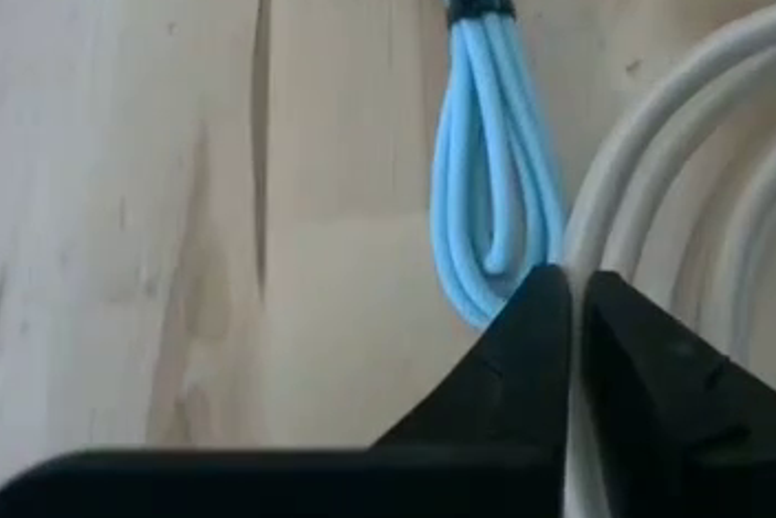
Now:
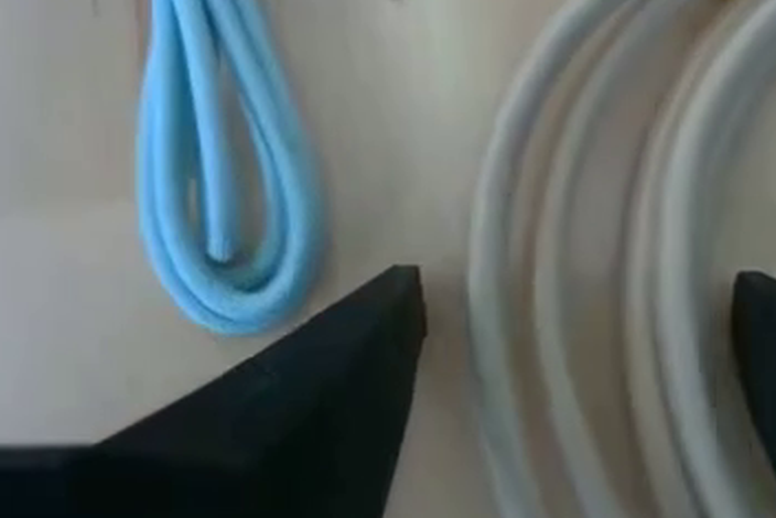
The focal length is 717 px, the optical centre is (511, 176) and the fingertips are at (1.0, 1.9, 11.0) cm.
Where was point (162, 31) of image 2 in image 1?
[461, 90]
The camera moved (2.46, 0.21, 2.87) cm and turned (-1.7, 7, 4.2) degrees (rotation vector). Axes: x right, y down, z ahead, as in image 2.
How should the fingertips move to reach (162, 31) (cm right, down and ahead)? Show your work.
Same point in image 1: (461, 90)
Lens distortion: small
With the camera's turn undone = (461, 90) rotated by (1.7, -7, -4.2) degrees = (364, 74)
Shift in x = 364 − 162 = 202 px
Pixels from centre = 364 − 511 = -147 px
Depth = (focal length × move right − pixels from centre × move ahead) ÷ shift = (717 × 2.46 − (-147) × 2.87) ÷ 202 = (1763.82 − (-421.89)) ÷ 202 = 2185.71 ÷ 202 = 10.8 cm
Right of the camera = (x − centre x) × depth ÷ focal length = (162 − 511) × 10.8 ÷ 717 = -5.3 cm
Down from the camera = (y − centre y) × depth ÷ focal length = (31 − 176) × 10.8 ÷ 717 = -2.2 cm
Offset = (right, down, depth) − fingertips = (-5.3, -2.2, 10.8) − (1.0, 1.9, 11.0) = (-6.3, -4.1, -0.2) cm
Would the fingertips close on that exact spot? no
